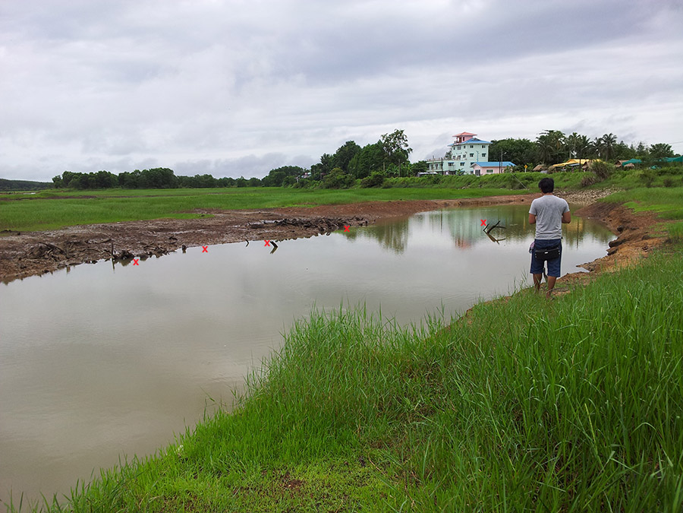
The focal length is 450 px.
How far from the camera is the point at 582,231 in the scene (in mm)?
19781

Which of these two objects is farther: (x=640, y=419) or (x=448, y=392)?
(x=448, y=392)

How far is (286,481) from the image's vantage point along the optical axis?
2.89m

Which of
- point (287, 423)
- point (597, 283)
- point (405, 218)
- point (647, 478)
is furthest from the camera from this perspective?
point (405, 218)

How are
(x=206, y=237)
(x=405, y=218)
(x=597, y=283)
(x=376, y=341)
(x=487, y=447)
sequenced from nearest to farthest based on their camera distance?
1. (x=487, y=447)
2. (x=376, y=341)
3. (x=597, y=283)
4. (x=206, y=237)
5. (x=405, y=218)

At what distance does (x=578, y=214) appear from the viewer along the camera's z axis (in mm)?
28406

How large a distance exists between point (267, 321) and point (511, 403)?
5459mm

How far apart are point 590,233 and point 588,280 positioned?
12.7 metres

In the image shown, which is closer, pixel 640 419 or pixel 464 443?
pixel 640 419

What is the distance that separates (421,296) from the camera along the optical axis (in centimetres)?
898

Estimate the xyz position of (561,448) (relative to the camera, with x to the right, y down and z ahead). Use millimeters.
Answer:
(1124, 979, 2291)

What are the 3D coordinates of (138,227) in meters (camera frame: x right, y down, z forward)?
(-9.74, -1.38, 21.56)

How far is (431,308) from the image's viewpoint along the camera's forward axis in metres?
8.05

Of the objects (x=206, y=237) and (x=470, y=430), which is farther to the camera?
(x=206, y=237)

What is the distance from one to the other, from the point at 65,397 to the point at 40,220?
2073 cm

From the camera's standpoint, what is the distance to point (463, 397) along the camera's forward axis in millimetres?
3018

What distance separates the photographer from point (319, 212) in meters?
30.9

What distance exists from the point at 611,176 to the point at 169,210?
39.9 meters

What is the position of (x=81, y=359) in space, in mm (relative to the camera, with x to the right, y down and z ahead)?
(-3661, 1454, 6332)

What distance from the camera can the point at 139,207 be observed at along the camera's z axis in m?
31.3

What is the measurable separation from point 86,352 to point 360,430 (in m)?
5.05

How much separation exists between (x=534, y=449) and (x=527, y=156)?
82.8 m

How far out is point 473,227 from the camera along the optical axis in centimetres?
2233
